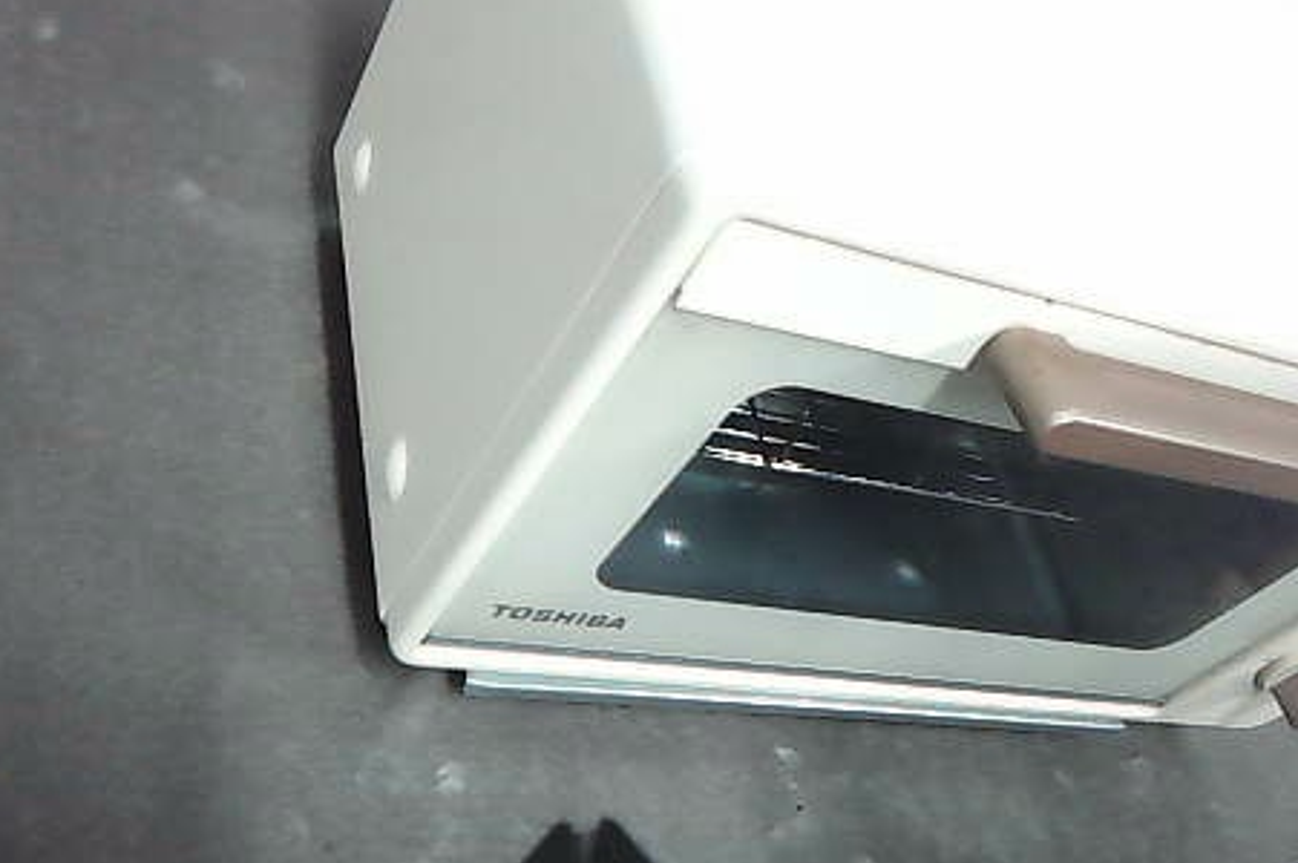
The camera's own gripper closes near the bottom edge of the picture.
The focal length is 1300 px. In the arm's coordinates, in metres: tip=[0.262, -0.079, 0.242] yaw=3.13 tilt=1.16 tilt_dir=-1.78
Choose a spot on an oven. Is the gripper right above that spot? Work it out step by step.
Oven: pixel (510, 283)
Where the gripper would land: below the image
Gap right in the image ~ 0.012 m
Gap up in the image ~ 0.190 m
Image right, in the arm's axes = (cos(yaw), sin(yaw)) = (cos(3.13), sin(3.13)) = (-1.000, 0.012)
Image up, in the arm's axes = (-sin(yaw), cos(yaw)) = (-0.012, -1.000)
Move = gap right * image right + gap up * image up = 0.012 * (-1.000, 0.012) + 0.190 * (-0.012, -1.000) = (-0.014, -0.190) m
Target = tip + move = (0.262, -0.079) + (-0.014, -0.190) = (0.248, -0.269) m
Distance to move = sqrt((-0.014)**2 + (-0.190)**2) = 0.191 m
Lined up (within 0.02 m)? 0.191 >= 0.02, so no
